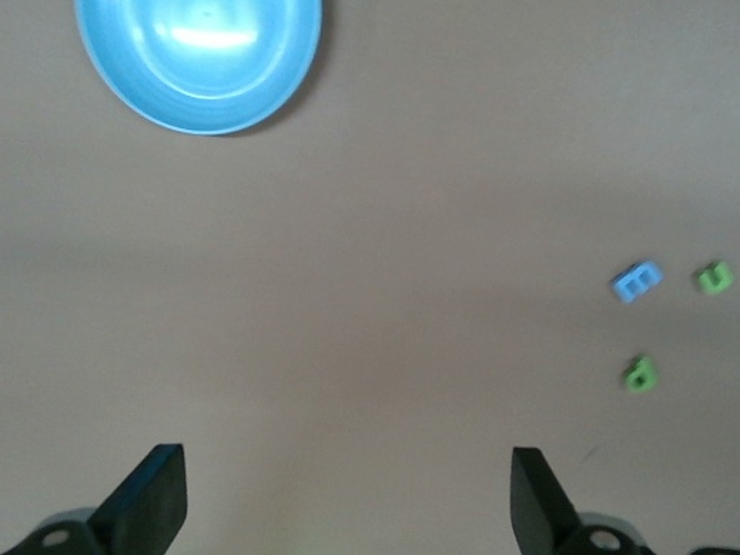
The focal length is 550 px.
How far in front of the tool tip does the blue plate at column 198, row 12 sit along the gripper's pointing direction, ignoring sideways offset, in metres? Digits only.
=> 0.320
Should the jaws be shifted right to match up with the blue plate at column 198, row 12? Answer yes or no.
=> no
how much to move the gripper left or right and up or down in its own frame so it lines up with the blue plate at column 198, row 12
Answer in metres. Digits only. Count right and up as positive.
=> -0.144, 0.250
